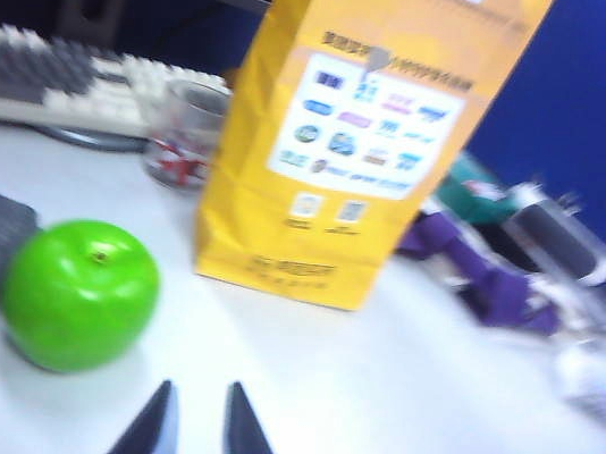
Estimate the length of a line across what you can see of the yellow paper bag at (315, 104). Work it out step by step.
Real size ≈ 16.6 cm
Edges: (241, 70), (447, 166)
Size in pixels = sqrt((447 - 241)^2 + (166 - 70)^2) = 227 px
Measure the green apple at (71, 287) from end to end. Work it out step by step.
Real size ≈ 7.4 cm
Edges: (26, 242), (128, 344)
Size in pixels = sqrt((128 - 26)^2 + (344 - 242)^2) = 144 px
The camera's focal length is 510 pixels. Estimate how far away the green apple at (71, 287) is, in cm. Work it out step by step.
Depth = focal length * real size / size in pixels = 510 * 7.4 / 144 = 26.2 cm
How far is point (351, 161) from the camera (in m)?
0.36
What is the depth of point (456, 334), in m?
0.49
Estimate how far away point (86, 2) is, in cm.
56.0
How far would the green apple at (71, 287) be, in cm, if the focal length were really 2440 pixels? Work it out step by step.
Depth = focal length * real size / size in pixels = 2440 * 7.4 / 144 = 125.4 cm
